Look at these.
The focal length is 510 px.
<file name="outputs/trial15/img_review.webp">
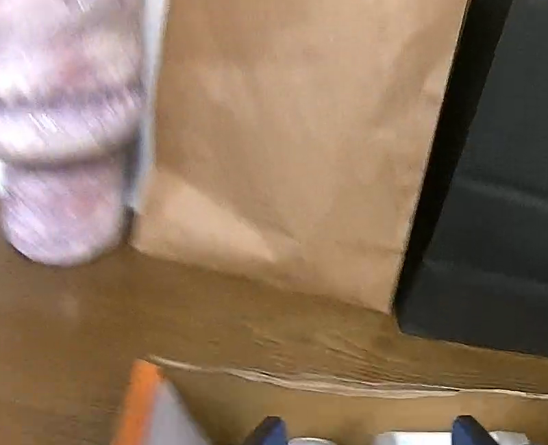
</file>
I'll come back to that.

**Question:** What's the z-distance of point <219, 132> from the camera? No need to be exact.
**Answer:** ~36cm

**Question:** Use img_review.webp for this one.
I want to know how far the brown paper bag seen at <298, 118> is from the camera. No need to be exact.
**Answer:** ~34cm

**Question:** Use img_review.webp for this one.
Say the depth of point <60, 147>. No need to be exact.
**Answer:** ~32cm

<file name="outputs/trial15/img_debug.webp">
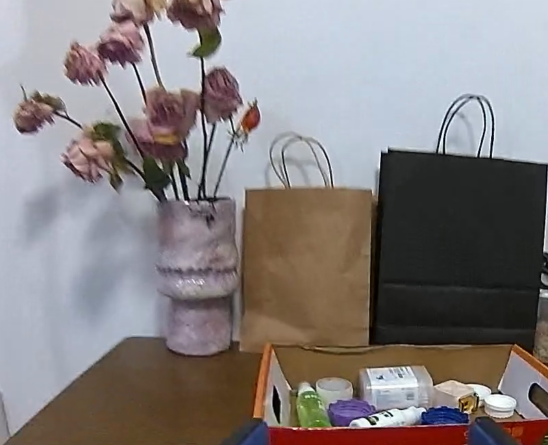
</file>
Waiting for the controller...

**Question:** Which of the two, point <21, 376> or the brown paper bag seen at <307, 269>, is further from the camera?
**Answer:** Point <21, 376>

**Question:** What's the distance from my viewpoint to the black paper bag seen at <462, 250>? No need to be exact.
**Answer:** ~72cm

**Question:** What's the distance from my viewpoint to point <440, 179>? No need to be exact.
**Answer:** ~72cm

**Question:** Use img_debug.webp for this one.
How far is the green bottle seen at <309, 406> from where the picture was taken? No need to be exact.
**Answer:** ~53cm

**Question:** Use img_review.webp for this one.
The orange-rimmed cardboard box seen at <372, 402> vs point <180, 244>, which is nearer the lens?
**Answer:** The orange-rimmed cardboard box seen at <372, 402>

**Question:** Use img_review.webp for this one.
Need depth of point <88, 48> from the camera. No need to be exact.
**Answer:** ~30cm

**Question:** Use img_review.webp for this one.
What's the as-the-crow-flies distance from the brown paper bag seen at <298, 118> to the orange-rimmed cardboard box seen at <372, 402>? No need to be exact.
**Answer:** ~19cm

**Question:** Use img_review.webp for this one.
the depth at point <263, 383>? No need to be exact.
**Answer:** ~23cm

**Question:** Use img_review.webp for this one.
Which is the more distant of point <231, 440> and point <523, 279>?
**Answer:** Point <523, 279>

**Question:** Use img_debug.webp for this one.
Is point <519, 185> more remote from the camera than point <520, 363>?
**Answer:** Yep

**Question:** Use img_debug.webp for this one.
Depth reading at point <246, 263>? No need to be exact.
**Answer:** ~83cm

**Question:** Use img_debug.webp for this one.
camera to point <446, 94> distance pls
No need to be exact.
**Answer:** ~81cm

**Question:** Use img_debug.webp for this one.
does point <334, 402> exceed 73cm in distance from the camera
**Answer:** Nope

